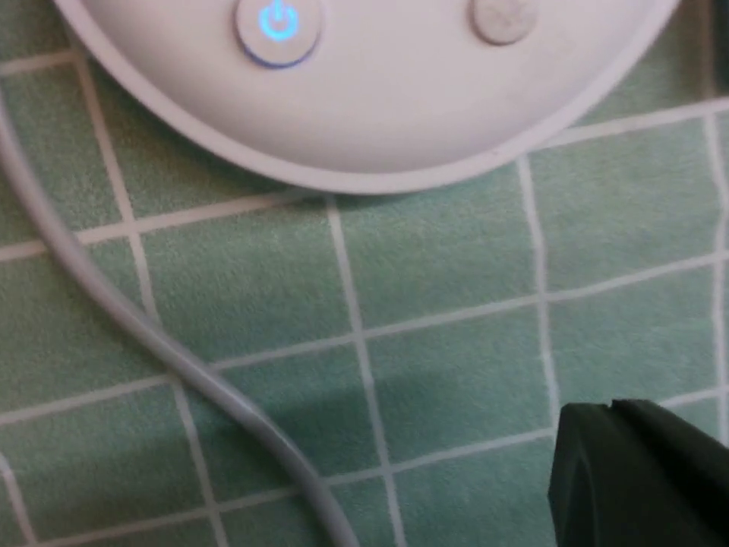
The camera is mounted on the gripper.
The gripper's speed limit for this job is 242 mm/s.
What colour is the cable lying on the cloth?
The cable is grey.
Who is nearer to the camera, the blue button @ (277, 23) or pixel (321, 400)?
The blue button @ (277, 23)
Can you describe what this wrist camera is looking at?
A pale, rounded device with a lit power button and a second round button sits on a checked cloth. A cable runs across the cloth on the left. Dark parts, probably of the gripper, show at the right edge.
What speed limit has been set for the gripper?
The gripper's speed limit is 242 mm/s.
